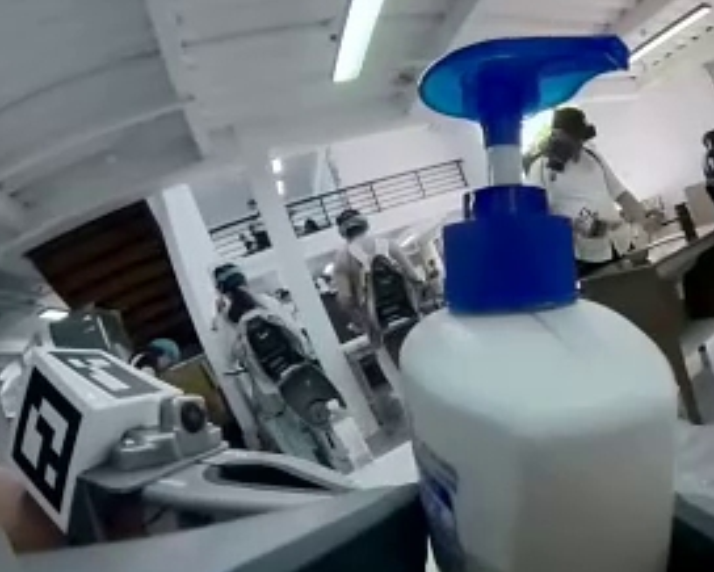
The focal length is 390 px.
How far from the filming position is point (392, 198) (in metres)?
7.59

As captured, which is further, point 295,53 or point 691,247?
point 295,53

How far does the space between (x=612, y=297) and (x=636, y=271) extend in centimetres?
20.8

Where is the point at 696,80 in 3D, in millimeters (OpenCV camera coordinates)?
(4125, -2940, 3587)

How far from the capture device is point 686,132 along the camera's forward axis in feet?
12.91

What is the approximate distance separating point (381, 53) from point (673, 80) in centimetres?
413.8

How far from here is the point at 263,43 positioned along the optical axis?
2.70 meters

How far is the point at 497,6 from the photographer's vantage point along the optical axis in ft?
8.88

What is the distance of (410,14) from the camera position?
2.69m

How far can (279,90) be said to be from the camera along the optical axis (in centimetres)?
331.9

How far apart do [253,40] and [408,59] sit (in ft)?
4.32

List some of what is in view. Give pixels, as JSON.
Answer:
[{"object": "bottle", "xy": [539, 481]}]

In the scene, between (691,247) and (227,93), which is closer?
(691,247)

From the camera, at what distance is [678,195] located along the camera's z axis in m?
4.26

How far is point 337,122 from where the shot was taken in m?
3.81

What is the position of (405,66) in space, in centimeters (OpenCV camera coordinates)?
(26.0, -165.4, 289.8)

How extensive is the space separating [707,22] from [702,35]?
1.271ft

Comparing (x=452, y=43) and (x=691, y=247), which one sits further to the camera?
(x=452, y=43)
